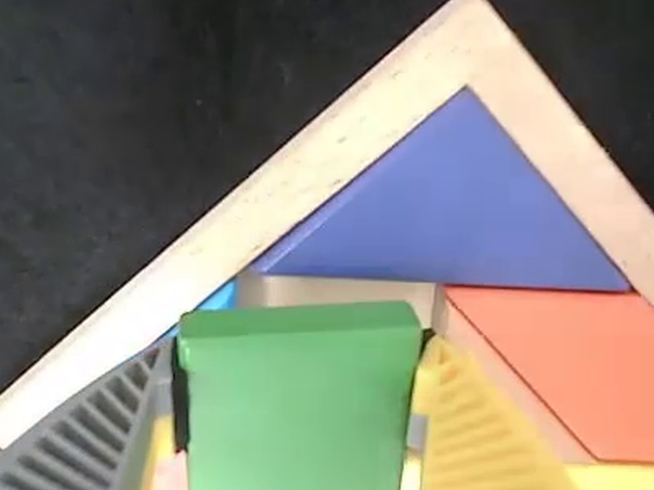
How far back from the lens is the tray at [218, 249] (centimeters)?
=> Its depth is about 13.1 cm.
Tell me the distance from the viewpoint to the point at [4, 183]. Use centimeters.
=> Its depth is about 12.7 cm.
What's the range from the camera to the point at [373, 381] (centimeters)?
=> 11.7 cm or so.
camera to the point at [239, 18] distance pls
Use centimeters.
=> Roughly 12.0 cm from the viewpoint.
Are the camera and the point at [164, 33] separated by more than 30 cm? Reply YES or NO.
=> NO
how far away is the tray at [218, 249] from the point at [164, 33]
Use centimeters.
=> 3.8 cm
